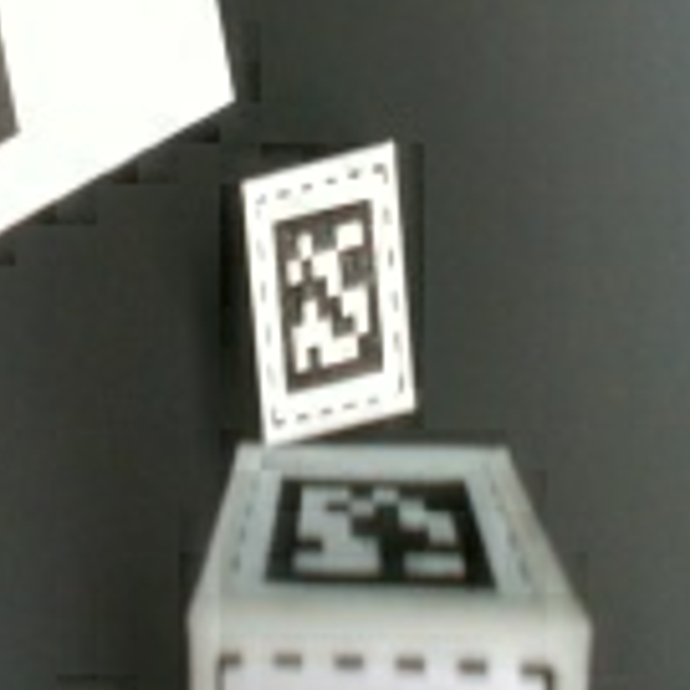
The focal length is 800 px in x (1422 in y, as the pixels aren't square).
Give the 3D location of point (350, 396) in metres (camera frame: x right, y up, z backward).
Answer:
(0.001, -0.006, -0.161)

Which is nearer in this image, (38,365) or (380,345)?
(380,345)

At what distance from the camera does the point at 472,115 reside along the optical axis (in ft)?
0.62

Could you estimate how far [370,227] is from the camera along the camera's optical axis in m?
0.16

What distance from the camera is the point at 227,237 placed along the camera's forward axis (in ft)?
0.62

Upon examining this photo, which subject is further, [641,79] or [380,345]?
[641,79]

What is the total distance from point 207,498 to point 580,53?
0.10 meters

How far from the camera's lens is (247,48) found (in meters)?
0.19

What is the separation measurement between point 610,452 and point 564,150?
4.1 centimetres

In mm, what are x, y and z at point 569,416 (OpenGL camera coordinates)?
(52, -9, -191)

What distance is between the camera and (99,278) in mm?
190

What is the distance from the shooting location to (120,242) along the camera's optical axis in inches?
7.48

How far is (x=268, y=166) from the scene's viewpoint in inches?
7.47

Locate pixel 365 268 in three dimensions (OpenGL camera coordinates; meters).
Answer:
(0.004, 0.009, -0.160)

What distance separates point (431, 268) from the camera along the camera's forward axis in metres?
0.19

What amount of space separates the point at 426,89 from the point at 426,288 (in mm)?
26

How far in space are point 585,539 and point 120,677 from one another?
11.2cm

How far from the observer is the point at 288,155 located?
19.0cm

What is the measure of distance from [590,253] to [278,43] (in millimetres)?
78

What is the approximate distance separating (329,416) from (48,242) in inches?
3.03
